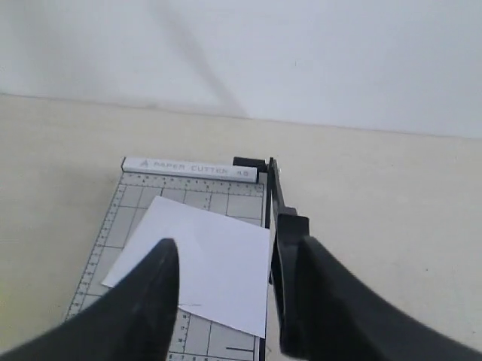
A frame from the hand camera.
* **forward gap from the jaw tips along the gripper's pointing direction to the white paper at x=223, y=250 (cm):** 23.1
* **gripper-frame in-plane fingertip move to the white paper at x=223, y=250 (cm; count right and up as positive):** [-1.4, -14.7]
